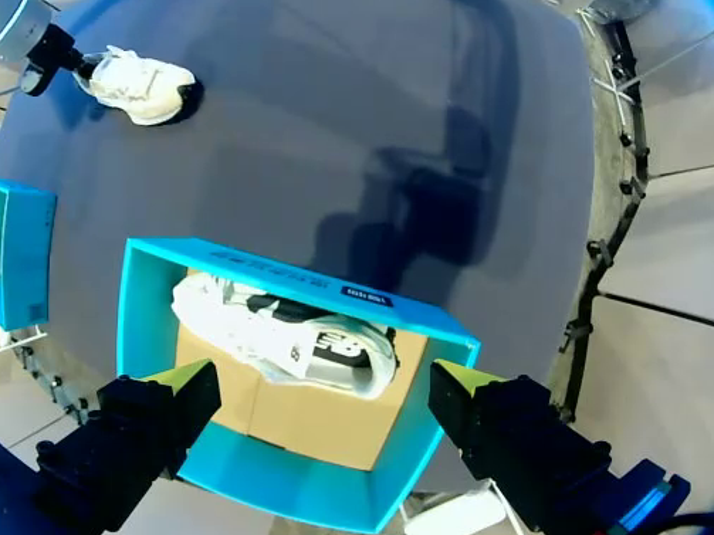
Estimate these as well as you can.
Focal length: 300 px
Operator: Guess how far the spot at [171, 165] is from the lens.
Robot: 15.0 inches
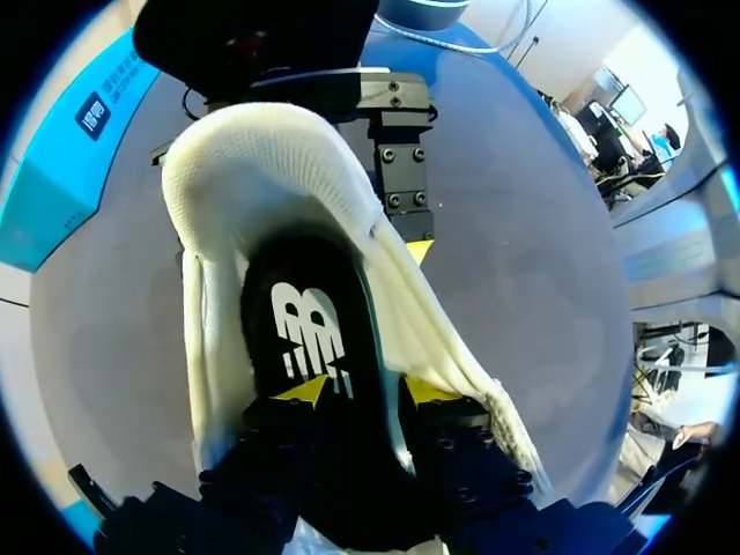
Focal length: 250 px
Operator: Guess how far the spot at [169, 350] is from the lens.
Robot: 5.0 inches
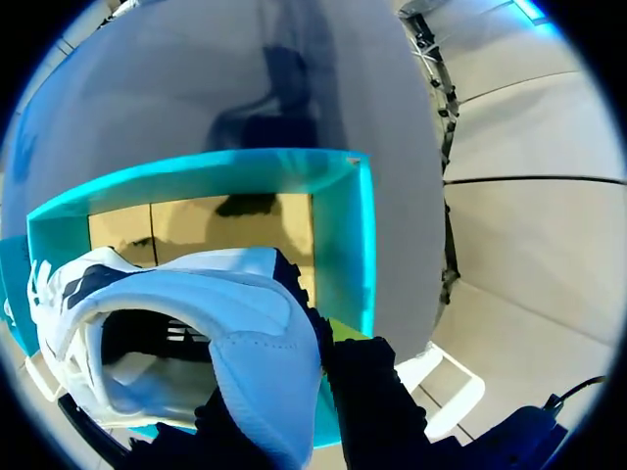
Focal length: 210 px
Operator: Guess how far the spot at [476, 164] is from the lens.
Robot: 32.5 inches
